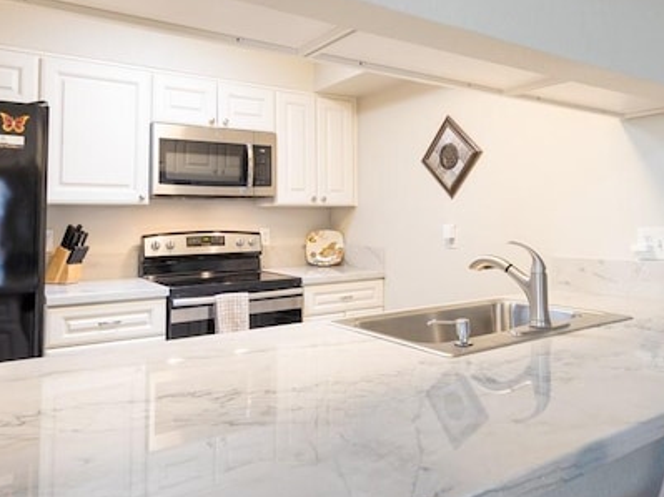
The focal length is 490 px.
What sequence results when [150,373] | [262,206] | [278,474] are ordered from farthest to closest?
[262,206] > [150,373] > [278,474]

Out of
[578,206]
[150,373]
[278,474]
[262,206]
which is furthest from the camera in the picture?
[262,206]

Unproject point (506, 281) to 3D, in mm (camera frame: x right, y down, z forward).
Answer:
(862, 162, 2442)

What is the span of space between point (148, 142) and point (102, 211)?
52 cm

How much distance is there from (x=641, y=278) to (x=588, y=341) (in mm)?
906

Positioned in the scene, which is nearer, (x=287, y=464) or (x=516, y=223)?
(x=287, y=464)

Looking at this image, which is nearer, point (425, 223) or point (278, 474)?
point (278, 474)

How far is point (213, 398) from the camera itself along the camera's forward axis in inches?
33.7

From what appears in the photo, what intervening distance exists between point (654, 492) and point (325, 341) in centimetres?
86

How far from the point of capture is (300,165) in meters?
3.24

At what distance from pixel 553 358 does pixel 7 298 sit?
74.7 inches

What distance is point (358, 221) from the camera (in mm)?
3443

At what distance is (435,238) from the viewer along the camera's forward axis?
9.36 feet

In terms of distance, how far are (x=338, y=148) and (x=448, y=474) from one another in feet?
9.67

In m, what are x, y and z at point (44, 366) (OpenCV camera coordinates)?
(-0.59, 0.24, 1.01)

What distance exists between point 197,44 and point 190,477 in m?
2.88

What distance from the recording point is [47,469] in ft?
1.95

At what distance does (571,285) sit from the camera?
218 cm

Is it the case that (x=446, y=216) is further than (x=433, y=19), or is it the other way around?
(x=446, y=216)

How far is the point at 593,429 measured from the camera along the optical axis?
2.38ft

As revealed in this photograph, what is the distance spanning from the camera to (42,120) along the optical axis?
1980mm

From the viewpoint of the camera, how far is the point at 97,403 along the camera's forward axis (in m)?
0.82

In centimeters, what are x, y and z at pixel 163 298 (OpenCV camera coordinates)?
(-84, 25, 246)
